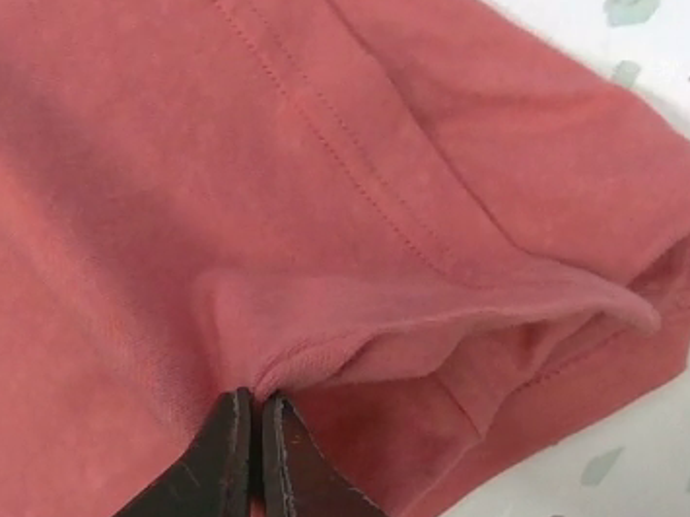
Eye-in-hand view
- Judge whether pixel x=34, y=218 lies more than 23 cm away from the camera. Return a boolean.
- False
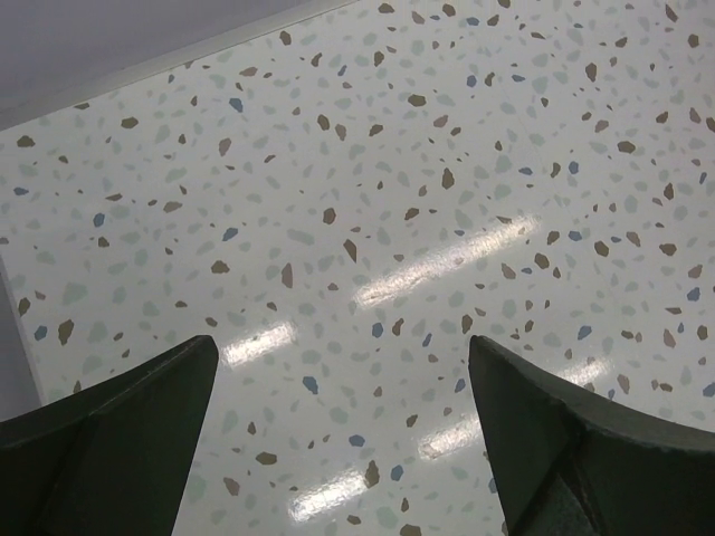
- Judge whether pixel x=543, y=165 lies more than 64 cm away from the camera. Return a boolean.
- False
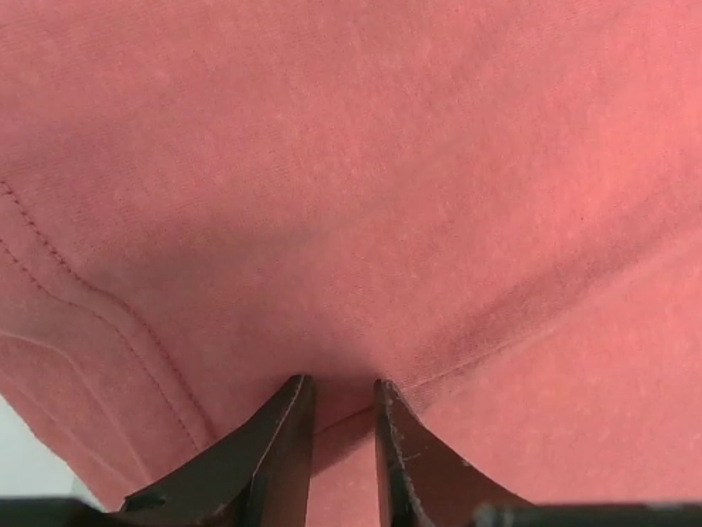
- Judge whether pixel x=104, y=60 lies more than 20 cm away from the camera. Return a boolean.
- False
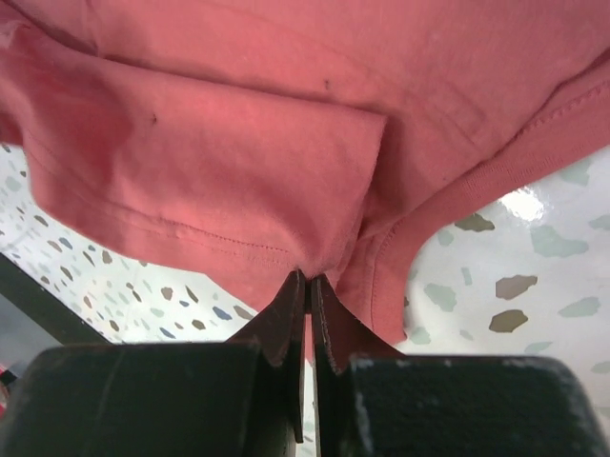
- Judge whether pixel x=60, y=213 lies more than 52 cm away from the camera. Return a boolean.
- False
